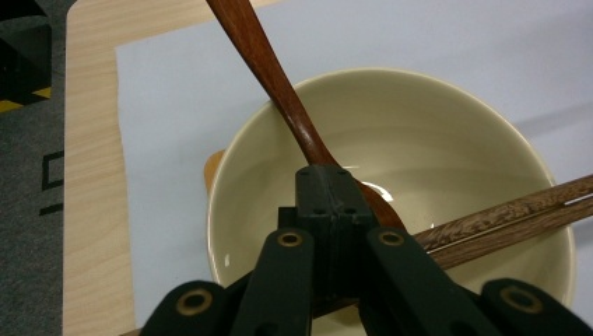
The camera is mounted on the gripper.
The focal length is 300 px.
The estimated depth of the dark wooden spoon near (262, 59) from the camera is 0.115 m.
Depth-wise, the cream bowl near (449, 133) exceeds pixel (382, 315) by 0.065 m.
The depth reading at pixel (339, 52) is 0.218 m.
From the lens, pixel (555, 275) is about 0.095 m away.
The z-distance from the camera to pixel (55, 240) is 0.851 m.
